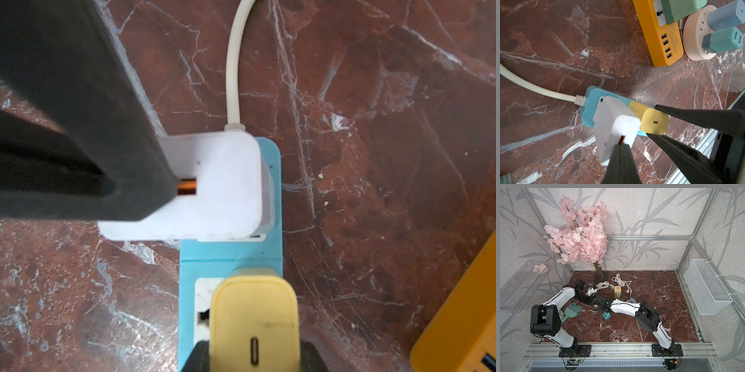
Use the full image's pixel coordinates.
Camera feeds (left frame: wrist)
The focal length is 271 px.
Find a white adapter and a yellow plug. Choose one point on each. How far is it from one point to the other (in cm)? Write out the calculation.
White adapter: pixel (221, 189), depth ≈ 7.7 cm
Yellow plug: pixel (254, 356), depth ≈ 8.2 cm
Offset in the image plane ≈ 4.8 cm
Depth offset = 8.2 - 7.7 = 0.5 cm
Distance = √(offset in the image plane² + depth offset²) = √(4.8² + 0.5²) = 4.8 cm
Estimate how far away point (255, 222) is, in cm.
7.5
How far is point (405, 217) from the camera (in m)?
0.159
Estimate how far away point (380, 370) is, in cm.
15.0
